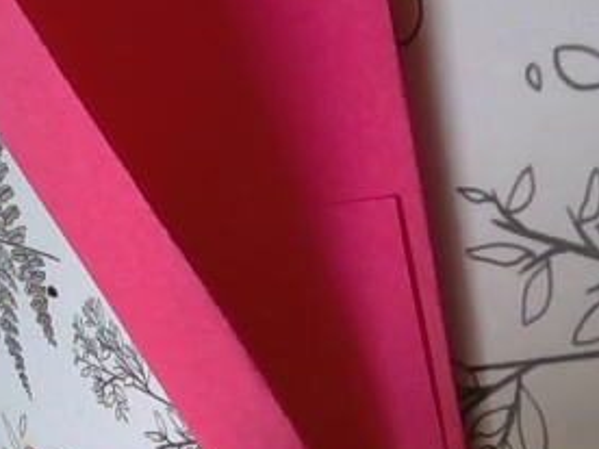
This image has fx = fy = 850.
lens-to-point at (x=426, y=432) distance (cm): 7.4
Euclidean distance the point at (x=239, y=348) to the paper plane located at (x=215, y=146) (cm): 2.0
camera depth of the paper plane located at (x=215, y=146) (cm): 7.9
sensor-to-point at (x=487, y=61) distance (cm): 6.5
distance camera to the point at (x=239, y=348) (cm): 8.3
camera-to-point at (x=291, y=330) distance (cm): 7.9
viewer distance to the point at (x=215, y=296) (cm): 8.2
